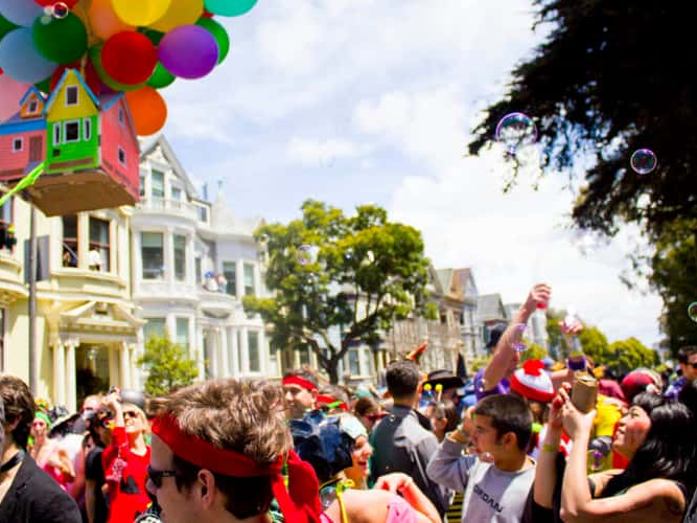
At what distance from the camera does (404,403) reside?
4.72 metres

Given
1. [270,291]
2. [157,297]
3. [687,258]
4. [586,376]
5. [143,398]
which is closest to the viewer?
[586,376]

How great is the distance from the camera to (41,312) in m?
20.7

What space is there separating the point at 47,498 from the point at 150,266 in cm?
2661

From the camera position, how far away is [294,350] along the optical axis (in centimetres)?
3690

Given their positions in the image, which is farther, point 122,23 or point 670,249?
point 670,249

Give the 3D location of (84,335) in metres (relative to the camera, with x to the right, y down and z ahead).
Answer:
(-8.54, 2.38, 21.59)

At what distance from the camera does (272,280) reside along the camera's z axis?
31.0 m

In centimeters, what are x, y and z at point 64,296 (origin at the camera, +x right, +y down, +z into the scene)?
(-894, 110, 2099)

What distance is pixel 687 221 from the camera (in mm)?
14164

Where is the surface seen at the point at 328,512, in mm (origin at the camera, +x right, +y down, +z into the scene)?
(-77, 960, 2591)

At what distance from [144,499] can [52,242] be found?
1887 centimetres

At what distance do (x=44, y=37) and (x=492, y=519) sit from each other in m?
4.01

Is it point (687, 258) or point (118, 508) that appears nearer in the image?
point (118, 508)

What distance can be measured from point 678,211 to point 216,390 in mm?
11597

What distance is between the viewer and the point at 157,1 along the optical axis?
4502 mm

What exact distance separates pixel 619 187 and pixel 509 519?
32.6ft

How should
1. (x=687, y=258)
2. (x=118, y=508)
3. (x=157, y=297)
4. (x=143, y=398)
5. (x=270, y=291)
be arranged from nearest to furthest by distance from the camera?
(x=118, y=508) → (x=143, y=398) → (x=687, y=258) → (x=157, y=297) → (x=270, y=291)

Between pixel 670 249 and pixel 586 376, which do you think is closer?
pixel 586 376

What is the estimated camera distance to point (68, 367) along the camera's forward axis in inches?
825

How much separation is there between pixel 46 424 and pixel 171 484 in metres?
4.53

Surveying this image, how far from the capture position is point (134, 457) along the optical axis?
14.7 ft

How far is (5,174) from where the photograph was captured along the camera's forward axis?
14.6ft
